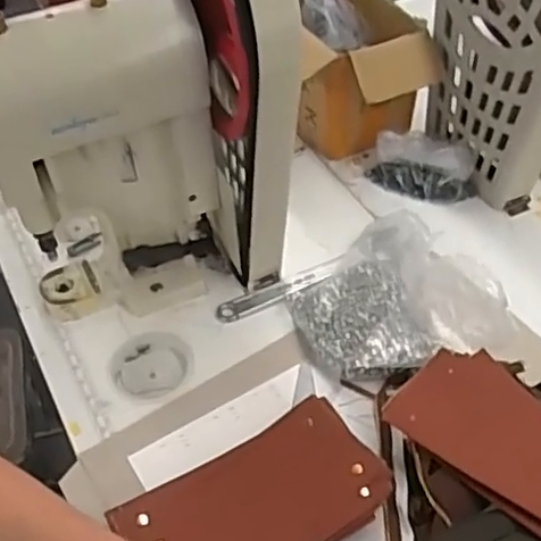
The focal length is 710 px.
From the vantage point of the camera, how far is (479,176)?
3.437 feet

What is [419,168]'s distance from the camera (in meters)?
1.06

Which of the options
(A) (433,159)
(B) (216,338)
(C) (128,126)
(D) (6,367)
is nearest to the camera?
(C) (128,126)

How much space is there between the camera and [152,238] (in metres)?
0.92

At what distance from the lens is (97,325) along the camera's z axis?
0.93m

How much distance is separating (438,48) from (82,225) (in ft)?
1.85

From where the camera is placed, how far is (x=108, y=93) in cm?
73.3

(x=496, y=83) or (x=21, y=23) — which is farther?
(x=496, y=83)

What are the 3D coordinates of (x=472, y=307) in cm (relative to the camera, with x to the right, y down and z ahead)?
(22.5, 4.3, 80.1)

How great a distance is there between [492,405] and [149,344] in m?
0.43

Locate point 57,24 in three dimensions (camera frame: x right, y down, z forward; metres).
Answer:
(-0.211, -0.241, 0.724)

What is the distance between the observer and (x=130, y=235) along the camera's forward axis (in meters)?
0.92

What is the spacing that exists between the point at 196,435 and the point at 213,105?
1.225 ft

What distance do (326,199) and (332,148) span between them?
11.3cm

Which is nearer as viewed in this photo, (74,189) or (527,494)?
(527,494)

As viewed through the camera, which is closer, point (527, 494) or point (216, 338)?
point (527, 494)

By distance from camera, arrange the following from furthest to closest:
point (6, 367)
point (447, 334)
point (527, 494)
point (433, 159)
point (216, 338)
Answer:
point (6, 367)
point (433, 159)
point (216, 338)
point (447, 334)
point (527, 494)

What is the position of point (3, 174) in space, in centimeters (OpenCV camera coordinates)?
(-27.4, -9.7, 73.9)

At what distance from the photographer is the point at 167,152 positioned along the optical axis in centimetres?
82.4

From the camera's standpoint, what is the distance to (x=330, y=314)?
85.9 cm

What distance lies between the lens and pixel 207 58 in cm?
77.6

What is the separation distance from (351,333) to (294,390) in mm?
96

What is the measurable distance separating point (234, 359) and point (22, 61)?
41.5 centimetres
